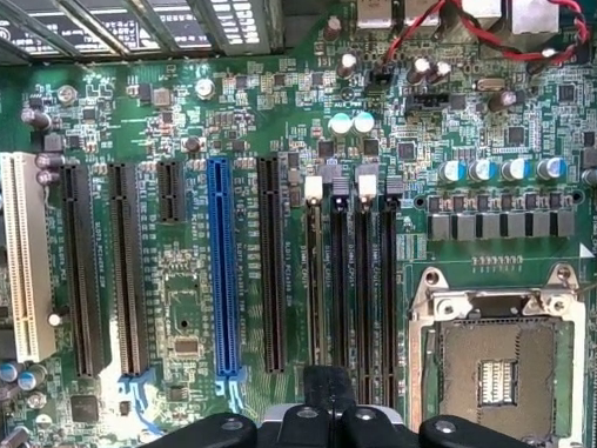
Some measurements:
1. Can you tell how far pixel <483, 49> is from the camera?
19.6 cm
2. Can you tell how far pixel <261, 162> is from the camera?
19.2 cm
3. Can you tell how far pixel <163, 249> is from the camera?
20.0 cm
